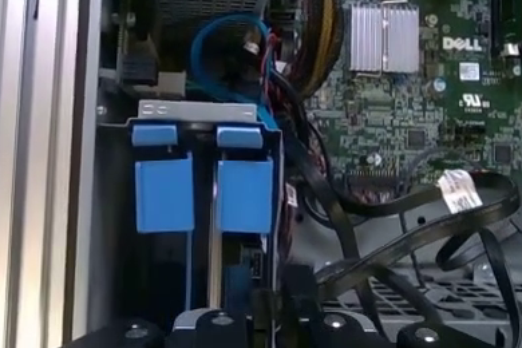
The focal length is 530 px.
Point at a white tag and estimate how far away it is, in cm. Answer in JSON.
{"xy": [458, 192], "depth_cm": 21.3}
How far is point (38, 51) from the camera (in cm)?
35.3
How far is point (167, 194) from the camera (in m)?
0.194
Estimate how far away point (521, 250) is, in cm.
34.4
